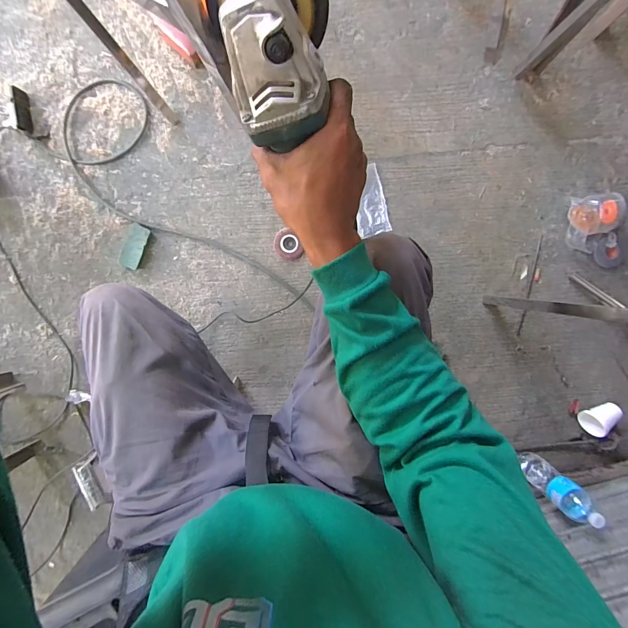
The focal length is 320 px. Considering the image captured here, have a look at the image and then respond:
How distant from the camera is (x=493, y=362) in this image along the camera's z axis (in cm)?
99.5

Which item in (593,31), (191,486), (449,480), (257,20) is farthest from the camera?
(593,31)

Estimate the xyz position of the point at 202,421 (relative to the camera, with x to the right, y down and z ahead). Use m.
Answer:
(-0.170, 0.163, 0.494)

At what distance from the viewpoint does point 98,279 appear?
37.70 inches

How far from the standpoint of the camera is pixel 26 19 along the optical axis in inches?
35.52

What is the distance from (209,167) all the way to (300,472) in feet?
2.805

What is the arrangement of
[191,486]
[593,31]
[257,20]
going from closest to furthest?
[257,20]
[191,486]
[593,31]

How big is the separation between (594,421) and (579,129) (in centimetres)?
86.2

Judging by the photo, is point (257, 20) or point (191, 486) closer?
point (257, 20)

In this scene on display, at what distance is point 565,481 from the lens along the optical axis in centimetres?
86.7

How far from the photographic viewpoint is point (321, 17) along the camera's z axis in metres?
0.270

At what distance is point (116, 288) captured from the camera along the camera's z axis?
1.744ft

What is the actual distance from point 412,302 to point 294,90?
240 mm

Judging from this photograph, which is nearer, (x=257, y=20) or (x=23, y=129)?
(x=257, y=20)

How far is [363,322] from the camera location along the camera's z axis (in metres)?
0.309

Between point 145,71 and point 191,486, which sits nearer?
point 191,486

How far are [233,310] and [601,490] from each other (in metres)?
1.257

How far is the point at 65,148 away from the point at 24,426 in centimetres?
85.3

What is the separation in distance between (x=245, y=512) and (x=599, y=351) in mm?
1175

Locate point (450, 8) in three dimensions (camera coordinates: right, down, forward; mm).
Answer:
(389, -869, 925)

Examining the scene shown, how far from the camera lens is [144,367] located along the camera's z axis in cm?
47.9

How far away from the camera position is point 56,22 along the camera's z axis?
90.2cm

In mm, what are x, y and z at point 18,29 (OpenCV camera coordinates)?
(-825, -793, 906)
